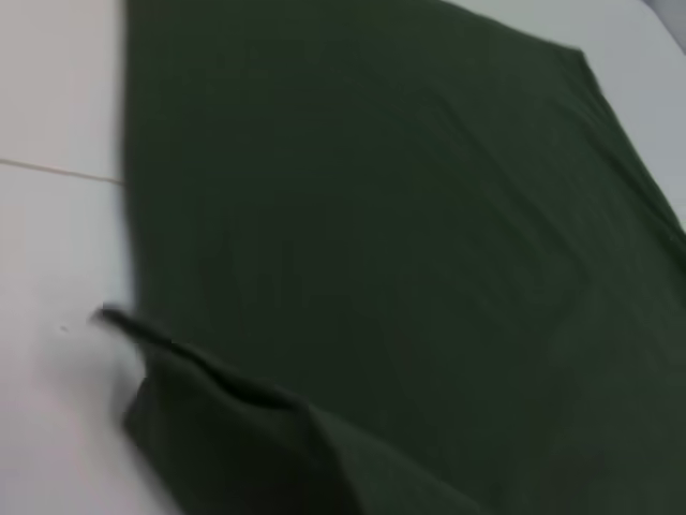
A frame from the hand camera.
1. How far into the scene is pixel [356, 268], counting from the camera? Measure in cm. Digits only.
37.2
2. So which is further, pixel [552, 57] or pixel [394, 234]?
pixel [552, 57]
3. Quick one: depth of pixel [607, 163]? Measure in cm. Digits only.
62.0
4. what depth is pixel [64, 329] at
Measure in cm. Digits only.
26.8
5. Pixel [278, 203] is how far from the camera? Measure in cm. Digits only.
37.1
